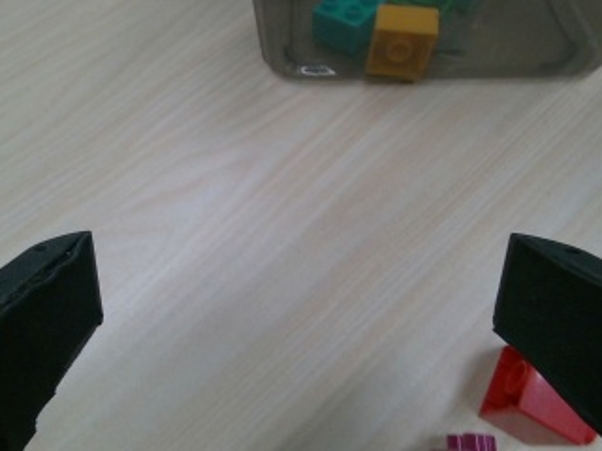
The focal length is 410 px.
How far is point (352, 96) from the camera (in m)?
0.239
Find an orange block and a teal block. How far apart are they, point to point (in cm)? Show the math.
Orange block: pixel (407, 23), depth ≈ 20.1 cm
Teal block: pixel (335, 21), depth ≈ 20.4 cm
Offset across the image ≈ 3.5 cm
Depth offset = 20.4 − 20.1 = 0.3 cm
Straight-line distance = √(offset across the image² + depth offset²) = √(3.5² + 0.3²) = 3.5 cm
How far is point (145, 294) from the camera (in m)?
0.191
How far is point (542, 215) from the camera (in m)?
0.194
